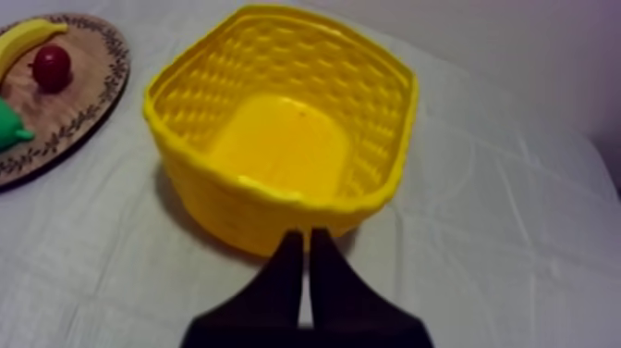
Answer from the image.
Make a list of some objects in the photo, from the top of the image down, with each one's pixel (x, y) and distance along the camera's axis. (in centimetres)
- red cherry tomato: [51, 67], 29.0 cm
- yellow plastic basket: [279, 119], 38.2 cm
- round wooden tray: [61, 122], 28.8 cm
- white tablecloth: [502, 228], 39.3 cm

